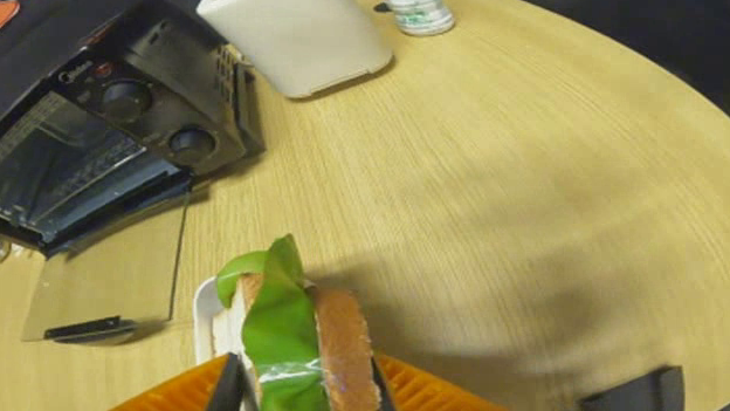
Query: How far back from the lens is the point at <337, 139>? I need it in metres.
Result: 0.314 metres
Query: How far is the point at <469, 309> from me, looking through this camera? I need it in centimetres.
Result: 22.1 centimetres
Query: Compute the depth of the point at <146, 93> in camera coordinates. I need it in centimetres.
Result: 22.5 centimetres
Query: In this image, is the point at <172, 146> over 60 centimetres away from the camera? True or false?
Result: False
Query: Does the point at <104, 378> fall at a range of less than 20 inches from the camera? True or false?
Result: True
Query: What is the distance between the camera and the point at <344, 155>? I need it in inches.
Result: 12.0 inches
